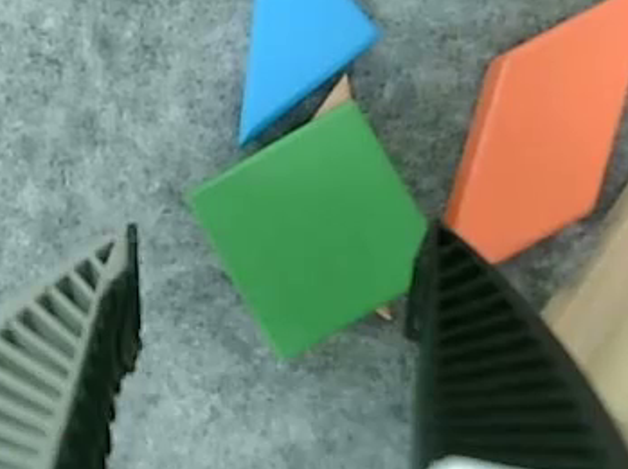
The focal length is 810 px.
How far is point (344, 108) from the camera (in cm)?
13.5
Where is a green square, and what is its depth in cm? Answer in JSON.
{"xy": [312, 221], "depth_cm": 13.4}
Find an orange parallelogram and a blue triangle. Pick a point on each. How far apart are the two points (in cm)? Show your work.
Orange parallelogram: pixel (547, 123), depth: about 14.3 cm
Blue triangle: pixel (294, 24), depth: about 14.0 cm
Gap across the image: about 4.8 cm
Depth gap = 14.3 - 14.0 = 0.3 cm
Total distance = sqrt(gap across the image^2 + depth gap^2) = sqrt(4.8^2 + 0.3^2) = 4.8 cm
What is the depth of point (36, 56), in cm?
14.7
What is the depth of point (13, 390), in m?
0.091
